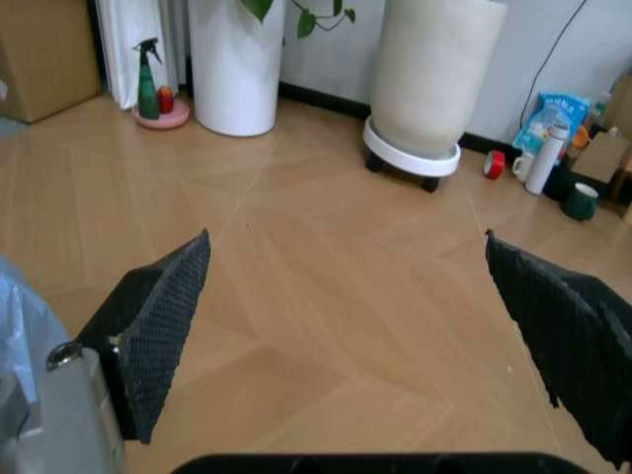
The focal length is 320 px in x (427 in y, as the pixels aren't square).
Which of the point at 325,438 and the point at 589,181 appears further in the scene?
the point at 589,181

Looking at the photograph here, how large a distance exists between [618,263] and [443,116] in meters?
0.738

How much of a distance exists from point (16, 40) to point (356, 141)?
1.248 meters

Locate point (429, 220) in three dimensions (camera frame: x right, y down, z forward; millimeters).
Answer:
(402, -47, 1110)

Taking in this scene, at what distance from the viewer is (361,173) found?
1.267 m

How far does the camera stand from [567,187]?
52.25 inches

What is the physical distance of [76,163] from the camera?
99.6 centimetres

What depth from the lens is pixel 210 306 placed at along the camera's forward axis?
0.715 m

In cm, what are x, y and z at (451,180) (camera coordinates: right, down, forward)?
(59.1, -18.7, 135.9)

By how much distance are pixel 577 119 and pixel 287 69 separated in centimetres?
133.9

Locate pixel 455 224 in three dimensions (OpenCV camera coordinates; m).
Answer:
(0.502, -0.037, 1.123)

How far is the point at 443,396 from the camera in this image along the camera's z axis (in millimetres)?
657

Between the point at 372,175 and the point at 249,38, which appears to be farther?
the point at 372,175

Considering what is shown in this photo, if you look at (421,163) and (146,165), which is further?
(421,163)

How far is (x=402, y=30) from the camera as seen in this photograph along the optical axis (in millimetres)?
1058

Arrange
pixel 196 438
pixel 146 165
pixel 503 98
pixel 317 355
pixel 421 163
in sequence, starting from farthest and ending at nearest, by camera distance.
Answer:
1. pixel 503 98
2. pixel 421 163
3. pixel 146 165
4. pixel 317 355
5. pixel 196 438

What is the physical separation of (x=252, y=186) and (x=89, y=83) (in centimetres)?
82.4

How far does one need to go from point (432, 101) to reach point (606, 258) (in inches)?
30.00

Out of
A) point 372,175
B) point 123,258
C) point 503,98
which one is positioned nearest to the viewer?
point 123,258

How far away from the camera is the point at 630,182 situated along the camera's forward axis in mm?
1483

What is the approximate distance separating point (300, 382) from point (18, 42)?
121.6 centimetres

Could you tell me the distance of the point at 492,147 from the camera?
63.62 inches

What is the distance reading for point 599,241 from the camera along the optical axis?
1199mm
